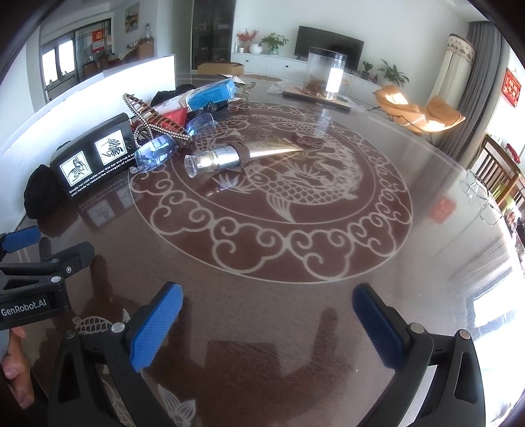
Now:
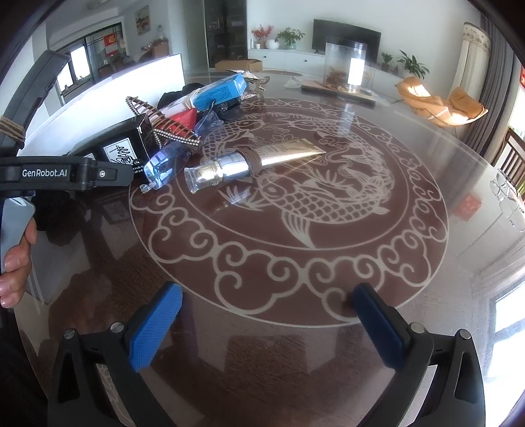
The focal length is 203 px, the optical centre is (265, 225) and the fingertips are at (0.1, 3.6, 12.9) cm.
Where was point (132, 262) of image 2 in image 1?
[136, 236]
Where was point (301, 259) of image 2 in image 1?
[283, 230]
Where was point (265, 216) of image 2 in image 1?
[253, 198]
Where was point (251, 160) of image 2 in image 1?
[241, 152]
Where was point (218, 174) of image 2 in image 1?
[214, 162]
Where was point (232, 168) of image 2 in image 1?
[226, 157]
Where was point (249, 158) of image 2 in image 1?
[239, 150]
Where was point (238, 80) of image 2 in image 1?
[230, 84]
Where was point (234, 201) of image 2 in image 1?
[226, 186]
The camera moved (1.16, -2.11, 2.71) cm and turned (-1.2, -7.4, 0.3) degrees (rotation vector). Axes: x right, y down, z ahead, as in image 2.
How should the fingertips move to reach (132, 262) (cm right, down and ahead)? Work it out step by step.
Same point in image 1: (136, 236)
Lens distortion: too large to triangulate
Estimated depth ≈ 12.3 cm
Right of the camera ≈ -9.7 cm
Down from the camera ≈ 2.7 cm
From the fingertips = (right, down, depth) - fingertips = (-9.7, 2.7, 12.3) - (0.1, 3.6, 12.9) = (-9.8, -0.9, -0.6) cm
Would the fingertips close on that exact spot? no
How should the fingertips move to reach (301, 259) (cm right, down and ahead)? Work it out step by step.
Same point in image 1: (283, 230)
Lens distortion: small
Corrected for the turn = (283, 230) rotated by (1.2, 7.4, -0.3) degrees = (310, 226)
Disparity in y = 226 - 259 = -33 px
Pixels from centre = 226 - 225 = 1 px
Depth = (focal length × move down - pixels from centre × move ahead) / disparity = (203 × (-2.11) - 1 × 2.71) / (-33) = (-428.33 - 2.71) / (-33) = -431.04 / (-33) = 13.1 cm
Right of the camera = (x - centre x) × depth / focal length = (301 - 265) × 13.1 / 203 = 2.3 cm
Down from the camera = (y - centre y) × depth / focal length = (259 - 225) × 13.1 / 203 = 2.2 cm
From the fingertips = (right, down, depth) - fingertips = (2.3, 2.2, 13.1) - (0.1, 3.6, 12.9) = (2.2, -1.4, 0.2) cm
Would the fingertips close on that exact spot? maybe
